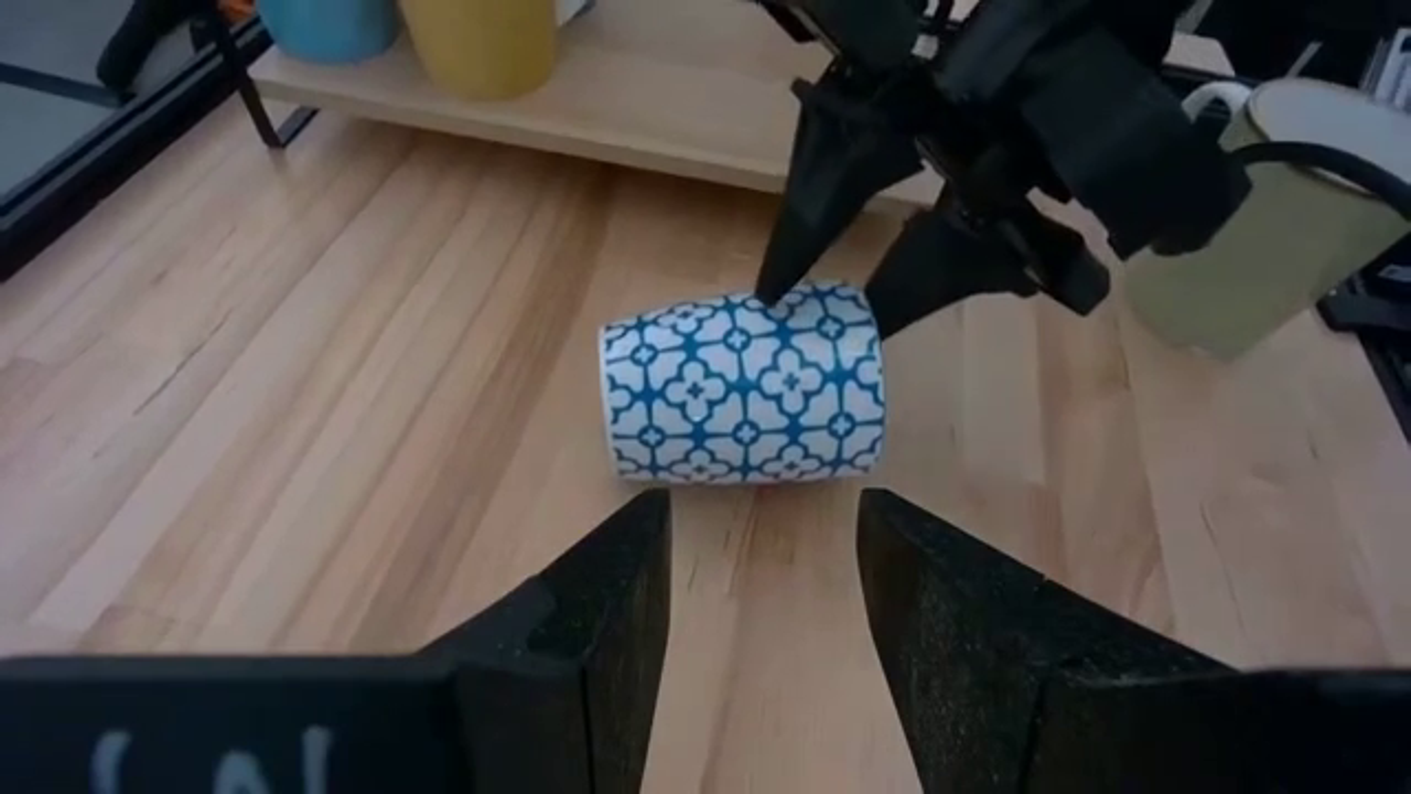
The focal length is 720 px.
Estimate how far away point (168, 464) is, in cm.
30.1
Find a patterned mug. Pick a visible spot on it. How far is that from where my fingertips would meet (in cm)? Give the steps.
Where the fingertips would meet: at (776, 529), depth ≈ 11.0 cm
Patterned mug: at (741, 382), depth ≈ 26.4 cm
Forward = object depth - fingertip depth = 26.4 - 11.0 = 15.4 cm
Right of the fingertips ≈ 0.1 cm
Down from the fingertips ≈ -2.7 cm
Total distance = sqrt(forward^2 + right^2 + down^2) = sqrt(15.4^2 + 0.1^2 + (-2.7)^2) = 15.6 cm
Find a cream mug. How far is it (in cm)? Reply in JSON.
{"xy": [1319, 142], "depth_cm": 32.8}
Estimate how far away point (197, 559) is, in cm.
27.8
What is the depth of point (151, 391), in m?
0.322
